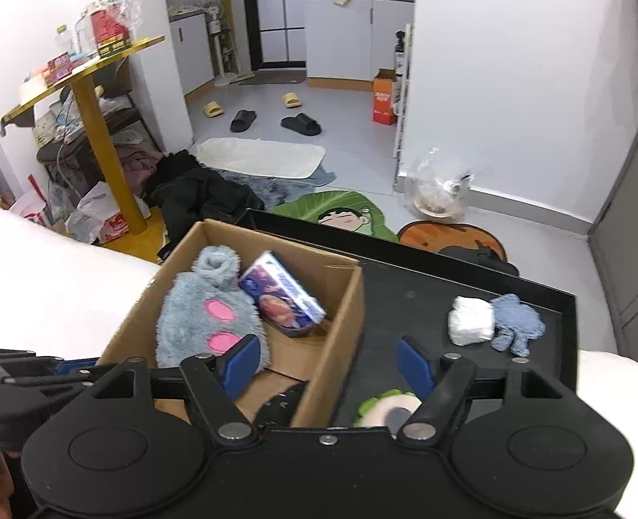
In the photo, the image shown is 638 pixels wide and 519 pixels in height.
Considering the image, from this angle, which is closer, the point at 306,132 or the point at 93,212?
the point at 93,212

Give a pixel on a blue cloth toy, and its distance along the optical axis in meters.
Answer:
(517, 325), 0.269 meters

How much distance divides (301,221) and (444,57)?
842 millimetres

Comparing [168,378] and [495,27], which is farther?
[495,27]

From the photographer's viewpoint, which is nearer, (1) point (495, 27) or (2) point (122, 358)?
(2) point (122, 358)

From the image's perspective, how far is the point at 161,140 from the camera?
135.0 cm

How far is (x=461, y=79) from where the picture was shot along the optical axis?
82.3 cm

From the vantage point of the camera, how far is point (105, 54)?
1.731 ft

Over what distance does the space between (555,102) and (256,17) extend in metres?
2.626

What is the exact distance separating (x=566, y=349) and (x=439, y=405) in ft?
0.987

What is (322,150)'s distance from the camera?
1432 millimetres

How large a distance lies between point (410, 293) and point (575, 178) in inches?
43.79

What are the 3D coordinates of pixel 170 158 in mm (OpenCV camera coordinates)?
(-723, -490, 1344)

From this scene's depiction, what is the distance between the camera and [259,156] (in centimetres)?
142.7

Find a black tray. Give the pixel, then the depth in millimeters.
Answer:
(411,282), 335 millimeters

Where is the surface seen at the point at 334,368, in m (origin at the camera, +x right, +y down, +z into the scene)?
(0.011, 0.076, 0.211)

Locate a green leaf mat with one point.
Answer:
(340, 211)

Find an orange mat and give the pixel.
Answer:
[449,236]

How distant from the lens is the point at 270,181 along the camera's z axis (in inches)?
50.44

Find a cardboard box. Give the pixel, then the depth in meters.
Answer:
(340,320), 0.205 meters

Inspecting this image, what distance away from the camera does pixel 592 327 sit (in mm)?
761

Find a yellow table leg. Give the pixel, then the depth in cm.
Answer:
(105, 148), 80.0 cm

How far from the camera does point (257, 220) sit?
40.2 cm
